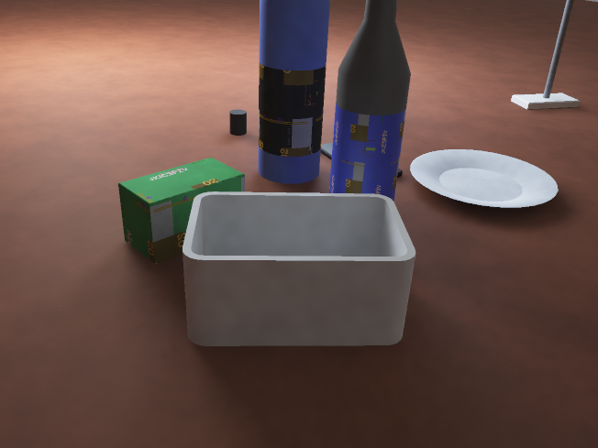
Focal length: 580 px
- checking depth order, the box located at (170,204) or the cylinder located at (238,122) nearer the camera?
- the box
- checking depth order, the bin located at (295,283) or the plate located at (483,178) nearer the camera?
- the bin
- checking depth order, the point at (505,273) or the point at (369,324) nearer the camera?
- the point at (369,324)
- checking depth order, the point at (252,72) or the point at (263,181) nearer the camera?
- the point at (263,181)
- checking depth order, the point at (276,273) or the point at (401,168) nearer the camera?
- the point at (276,273)
